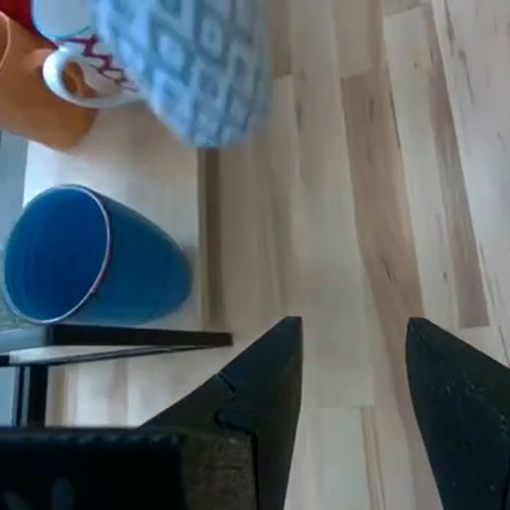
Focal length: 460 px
1. To keep clear of the plain blue mug at (58, 268), which way should the gripper head, right or left, from the camera's view?
right
2. From the camera's perspective, should a hand pushing the white mug at (78, 41) sideways toward the gripper start on its right or left side?
left
3. If a crop mistakenly cut the white mug at (78, 41) out of the photo, which half was removed, right or left?
left
4. Gripper's leading side when heading for the plain blue mug at (58, 268), camera view: left or right?
left
